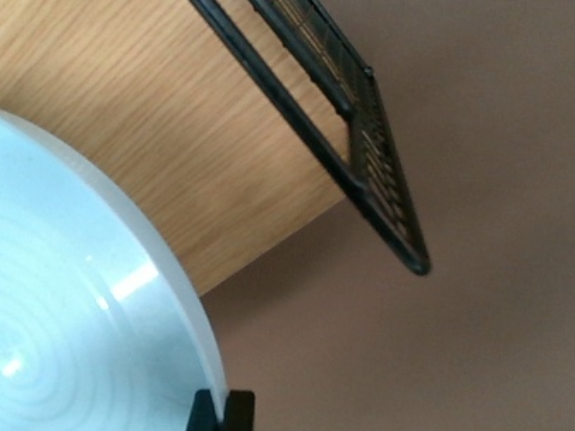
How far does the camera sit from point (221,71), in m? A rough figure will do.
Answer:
I'd say 0.20 m.
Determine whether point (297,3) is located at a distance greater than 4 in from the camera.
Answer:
yes
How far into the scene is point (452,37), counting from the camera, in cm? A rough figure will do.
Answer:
Maybe 34 cm.
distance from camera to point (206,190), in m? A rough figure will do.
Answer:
I'd estimate 0.22 m.
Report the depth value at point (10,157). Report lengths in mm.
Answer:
Approximately 151 mm.
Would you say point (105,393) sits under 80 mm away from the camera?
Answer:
no
